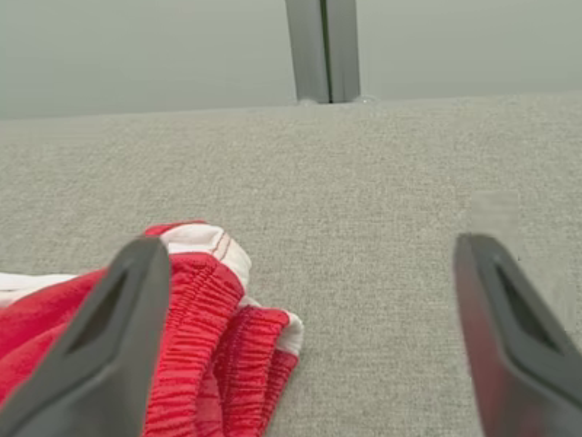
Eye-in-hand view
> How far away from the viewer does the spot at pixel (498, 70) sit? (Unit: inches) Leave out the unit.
29.6
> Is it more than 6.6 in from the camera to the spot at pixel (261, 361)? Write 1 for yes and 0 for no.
1
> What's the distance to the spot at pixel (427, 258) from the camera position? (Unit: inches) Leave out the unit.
12.7
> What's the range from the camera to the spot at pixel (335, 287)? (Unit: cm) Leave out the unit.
31.2
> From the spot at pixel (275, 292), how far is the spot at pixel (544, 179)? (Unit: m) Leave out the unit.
0.157
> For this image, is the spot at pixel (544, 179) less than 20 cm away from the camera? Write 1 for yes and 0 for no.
0
